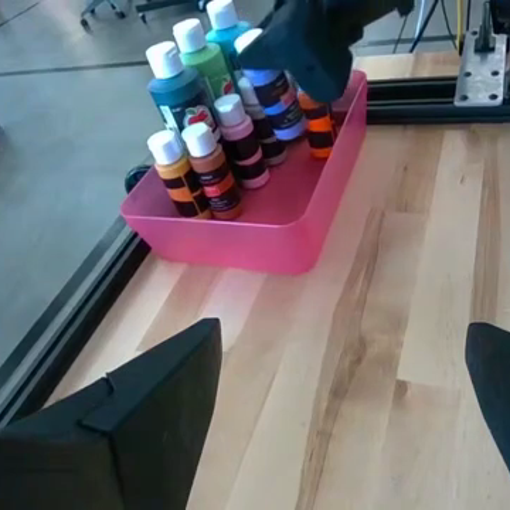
Input: Taking rightward in the camera view as positive, is the sideways position of the white cap seen at (165, 63) minus that of the gripper negative or positive?
Output: negative
Input: Where should a robot be, left or right of the blue paint bottle seen at (177, 89), to push it away from the side edge of the picture it's nearest?
Output: left
